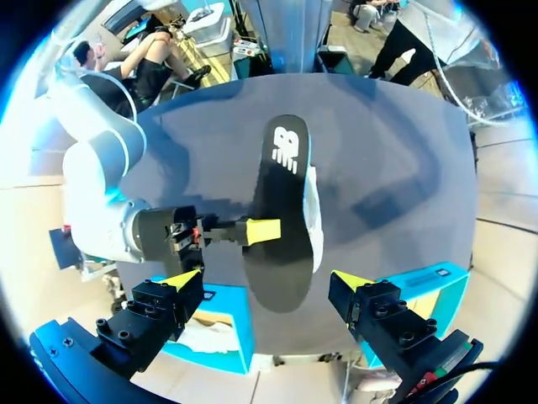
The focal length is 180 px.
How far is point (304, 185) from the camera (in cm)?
19.8
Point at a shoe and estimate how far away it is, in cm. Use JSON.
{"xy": [193, 80], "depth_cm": 119.6}
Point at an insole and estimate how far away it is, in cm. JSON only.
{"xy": [279, 264], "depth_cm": 20.8}
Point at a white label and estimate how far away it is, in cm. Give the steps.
Pixel: (287, 139)
Edges: (273, 149), (298, 151)
Span in pixels = √((298 − 273)² + (151 − 149)²) = 25 px
Actual span ≈ 2.9 cm
Depth = focal length × actual span ÷ span in pixels = 180 × 2.9 ÷ 25 = 20.9 cm
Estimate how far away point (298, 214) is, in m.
0.200
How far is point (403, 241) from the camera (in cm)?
42.1
